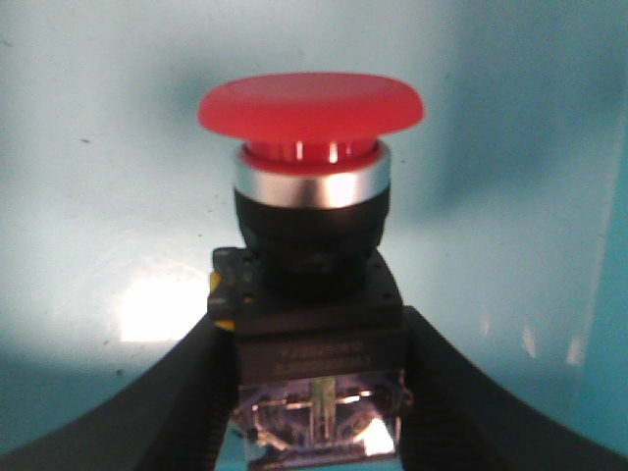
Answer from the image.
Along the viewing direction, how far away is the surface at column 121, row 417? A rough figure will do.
7 centimetres
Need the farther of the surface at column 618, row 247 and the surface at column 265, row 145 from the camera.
the surface at column 618, row 247
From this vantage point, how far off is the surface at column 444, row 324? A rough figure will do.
18 centimetres
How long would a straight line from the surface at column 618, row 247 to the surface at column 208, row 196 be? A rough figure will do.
14 centimetres
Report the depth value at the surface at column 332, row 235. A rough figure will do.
9 centimetres
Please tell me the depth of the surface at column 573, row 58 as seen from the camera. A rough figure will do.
16 centimetres
